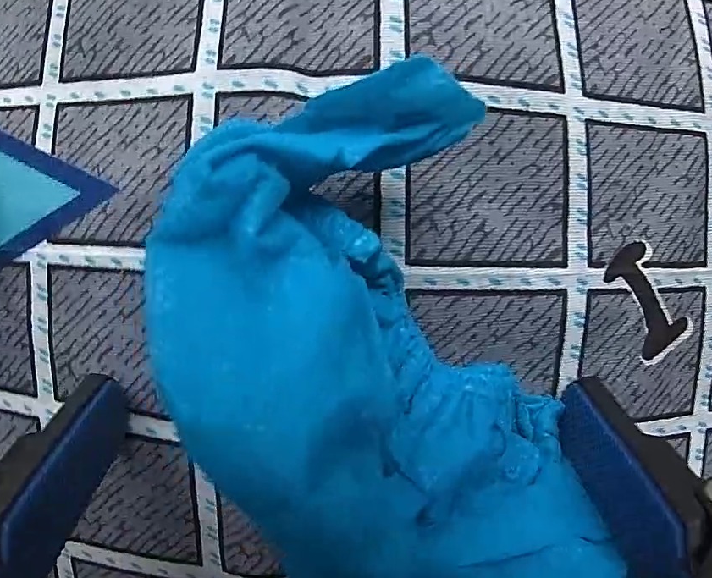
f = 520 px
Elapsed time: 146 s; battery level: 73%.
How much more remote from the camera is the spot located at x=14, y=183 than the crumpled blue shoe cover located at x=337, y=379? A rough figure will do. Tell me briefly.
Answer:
Roughly 28 millimeters.
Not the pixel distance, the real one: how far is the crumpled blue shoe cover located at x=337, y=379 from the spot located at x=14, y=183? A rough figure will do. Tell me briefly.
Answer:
approx 92 millimeters
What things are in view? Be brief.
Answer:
Crumpled blue fabric cover, patterned grey cloth, gripper jaws.
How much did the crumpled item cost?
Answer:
Can't tell from the photo.
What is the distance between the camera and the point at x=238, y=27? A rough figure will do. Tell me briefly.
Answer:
It's roughly 101 millimeters from the lens.
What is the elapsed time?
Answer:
The elapsed time is 146 s.
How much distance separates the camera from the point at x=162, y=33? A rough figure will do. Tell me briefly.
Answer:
It's roughly 102 millimeters from the lens.
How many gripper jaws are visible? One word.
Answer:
Two
